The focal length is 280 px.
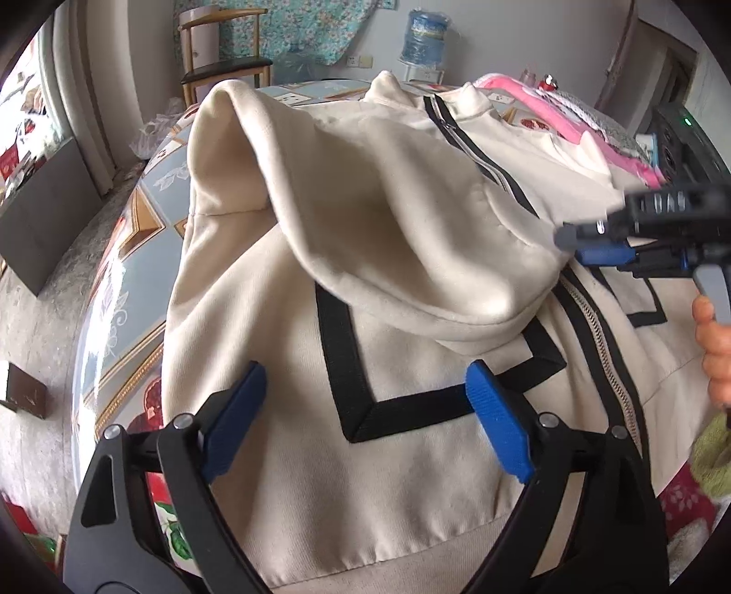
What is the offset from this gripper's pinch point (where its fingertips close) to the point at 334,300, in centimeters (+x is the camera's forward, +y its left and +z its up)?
(0.1, 1.5, 3.0)

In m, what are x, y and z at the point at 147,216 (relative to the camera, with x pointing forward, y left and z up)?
(0.170, 0.177, 0.061)

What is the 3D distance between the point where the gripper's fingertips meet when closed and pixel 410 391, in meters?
0.028

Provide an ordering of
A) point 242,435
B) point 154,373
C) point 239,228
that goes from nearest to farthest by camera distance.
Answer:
point 242,435
point 154,373
point 239,228

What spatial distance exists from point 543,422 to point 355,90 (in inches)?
19.10

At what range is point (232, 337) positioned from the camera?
10.6 cm

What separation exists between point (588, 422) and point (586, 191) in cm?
27.8

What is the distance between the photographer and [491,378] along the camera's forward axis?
0.094m

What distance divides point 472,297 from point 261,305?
93 millimetres

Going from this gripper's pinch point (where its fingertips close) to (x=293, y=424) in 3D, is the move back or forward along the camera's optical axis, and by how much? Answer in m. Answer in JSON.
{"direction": "back", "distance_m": 0.030}

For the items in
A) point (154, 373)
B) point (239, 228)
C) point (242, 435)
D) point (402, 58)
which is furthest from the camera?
point (402, 58)

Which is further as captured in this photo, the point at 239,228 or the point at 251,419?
the point at 239,228

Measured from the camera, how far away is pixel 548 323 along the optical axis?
13.5cm

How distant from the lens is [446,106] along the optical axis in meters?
0.323

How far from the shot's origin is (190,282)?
0.410 feet

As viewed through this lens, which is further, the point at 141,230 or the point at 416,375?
the point at 141,230

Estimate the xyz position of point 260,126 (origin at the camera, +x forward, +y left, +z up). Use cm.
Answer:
(9.6, 4.4, 6.8)

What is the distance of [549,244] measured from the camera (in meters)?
0.155

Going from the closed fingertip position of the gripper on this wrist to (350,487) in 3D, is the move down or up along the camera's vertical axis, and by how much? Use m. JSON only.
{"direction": "down", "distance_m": 0.040}

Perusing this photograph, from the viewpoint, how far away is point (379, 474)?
92 mm

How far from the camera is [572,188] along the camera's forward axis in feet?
0.793

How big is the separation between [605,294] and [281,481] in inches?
9.21

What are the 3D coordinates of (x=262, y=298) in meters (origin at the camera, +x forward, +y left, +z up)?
(0.116, 0.045, -0.003)

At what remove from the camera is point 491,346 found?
0.123m

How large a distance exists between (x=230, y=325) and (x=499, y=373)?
0.407 ft

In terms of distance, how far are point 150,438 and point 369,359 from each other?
0.092 metres
